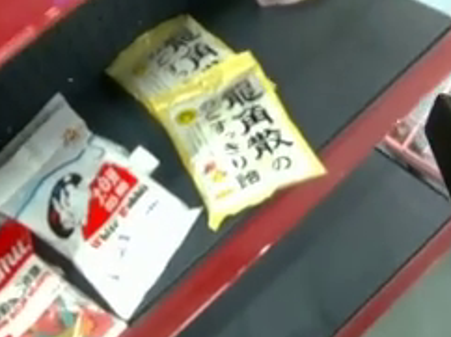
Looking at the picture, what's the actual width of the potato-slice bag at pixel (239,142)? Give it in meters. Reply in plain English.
That'd be about 0.125 metres.
